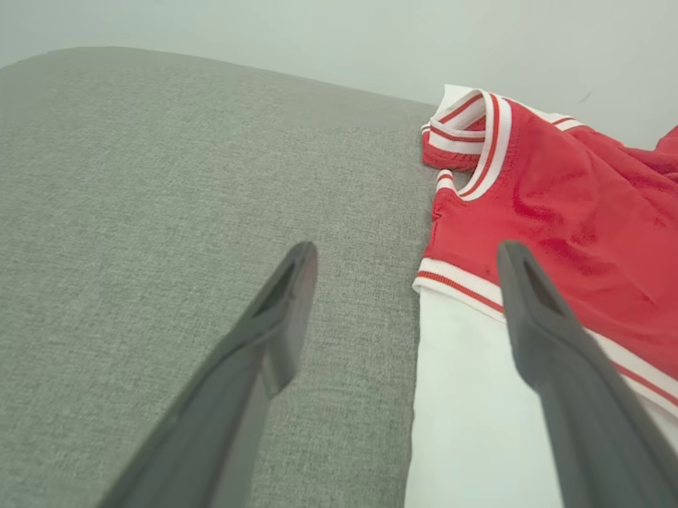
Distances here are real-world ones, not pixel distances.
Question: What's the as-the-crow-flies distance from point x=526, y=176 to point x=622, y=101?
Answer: Roughly 17.3 in in a straight line.

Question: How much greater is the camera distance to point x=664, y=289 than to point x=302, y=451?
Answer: Looks like 2.5 in.

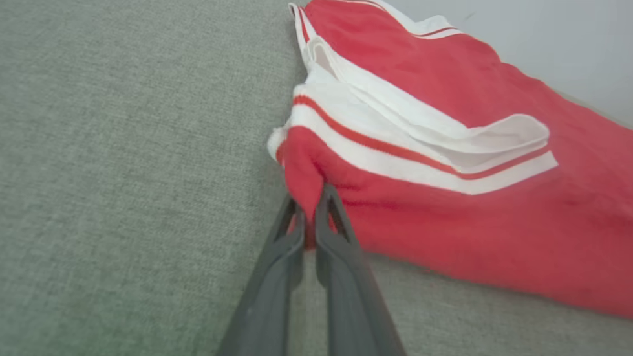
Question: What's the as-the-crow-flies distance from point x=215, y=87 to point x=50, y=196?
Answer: Roughly 3.4 in in a straight line.

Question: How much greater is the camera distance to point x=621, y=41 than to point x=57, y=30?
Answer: Looks like 14.8 in.

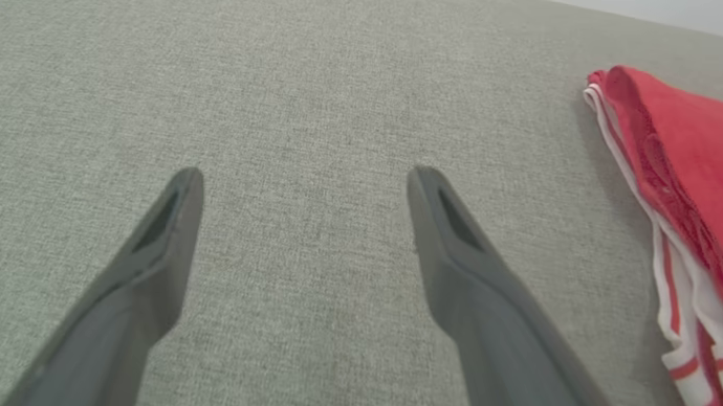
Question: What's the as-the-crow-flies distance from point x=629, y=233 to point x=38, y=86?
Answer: Roughly 11.1 in in a straight line.

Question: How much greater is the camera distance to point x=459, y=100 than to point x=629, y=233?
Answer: Looks like 1.7 in.

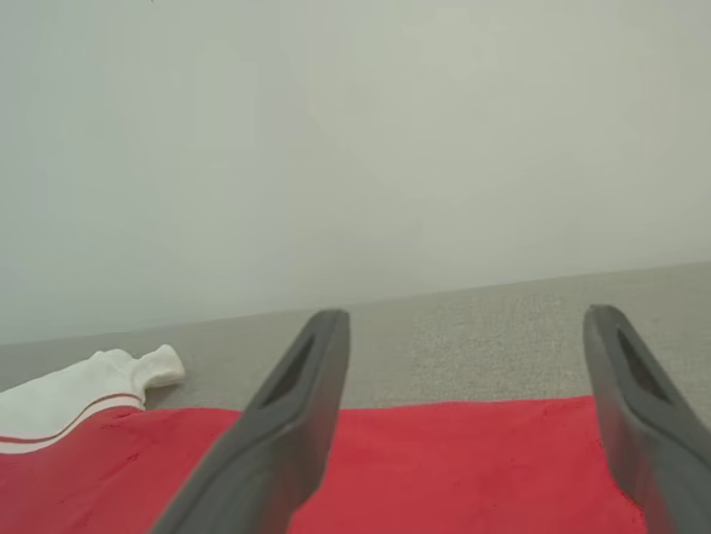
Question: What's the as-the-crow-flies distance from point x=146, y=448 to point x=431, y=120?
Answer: Roughly 14.7 in in a straight line.

